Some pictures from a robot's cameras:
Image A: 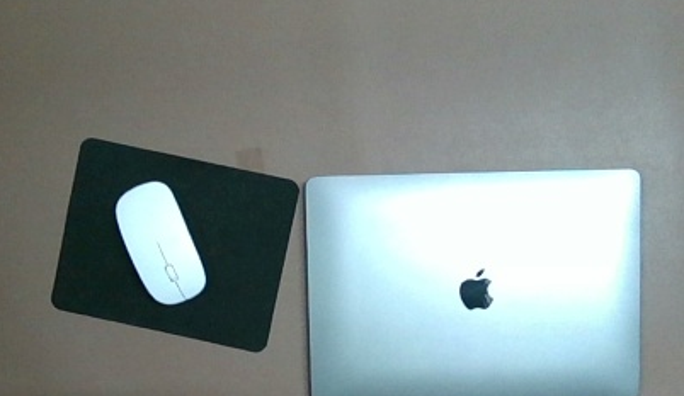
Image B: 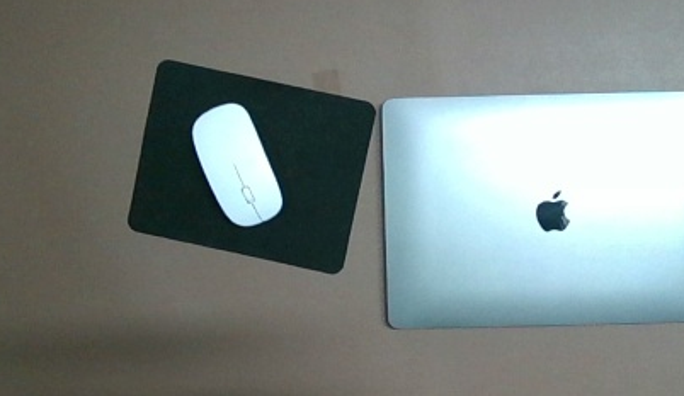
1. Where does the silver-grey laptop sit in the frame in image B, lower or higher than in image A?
higher
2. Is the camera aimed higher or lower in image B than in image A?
lower
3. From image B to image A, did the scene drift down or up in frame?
down
